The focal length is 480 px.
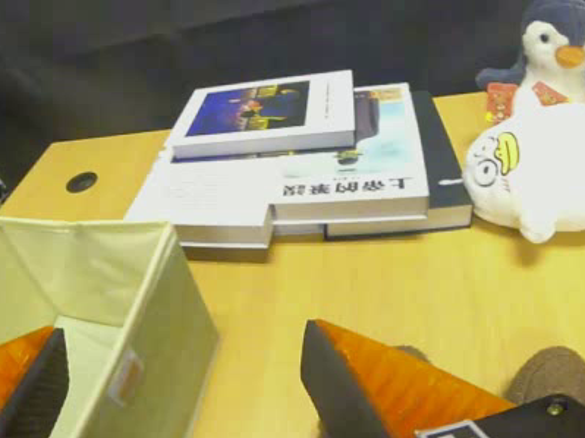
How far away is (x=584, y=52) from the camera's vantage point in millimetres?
447

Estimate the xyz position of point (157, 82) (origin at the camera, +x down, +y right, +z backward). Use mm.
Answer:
(-296, -252, -853)

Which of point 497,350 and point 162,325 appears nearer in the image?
point 162,325

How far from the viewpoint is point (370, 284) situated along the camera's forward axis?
0.483 m

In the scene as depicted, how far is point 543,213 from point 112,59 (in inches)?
30.98

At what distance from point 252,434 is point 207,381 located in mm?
77

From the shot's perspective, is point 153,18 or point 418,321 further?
point 153,18

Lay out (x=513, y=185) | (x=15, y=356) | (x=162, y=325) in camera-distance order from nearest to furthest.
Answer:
(x=15, y=356) < (x=162, y=325) < (x=513, y=185)

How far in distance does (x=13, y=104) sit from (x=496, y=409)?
1.089 m

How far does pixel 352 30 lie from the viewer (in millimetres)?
762

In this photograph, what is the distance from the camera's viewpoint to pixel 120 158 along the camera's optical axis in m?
0.795

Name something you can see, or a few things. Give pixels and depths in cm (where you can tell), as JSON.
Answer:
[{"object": "pale fabric box", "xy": [97, 333], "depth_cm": 46.7}, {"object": "brown shoe", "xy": [559, 374]}]

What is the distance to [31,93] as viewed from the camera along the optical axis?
34.60 inches

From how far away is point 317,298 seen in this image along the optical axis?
0.484m

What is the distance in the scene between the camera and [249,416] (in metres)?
0.392

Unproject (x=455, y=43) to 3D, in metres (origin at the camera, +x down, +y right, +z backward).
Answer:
(-0.332, 0.300, -0.758)

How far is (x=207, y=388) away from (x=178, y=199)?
24.2cm

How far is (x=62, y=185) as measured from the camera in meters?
0.771
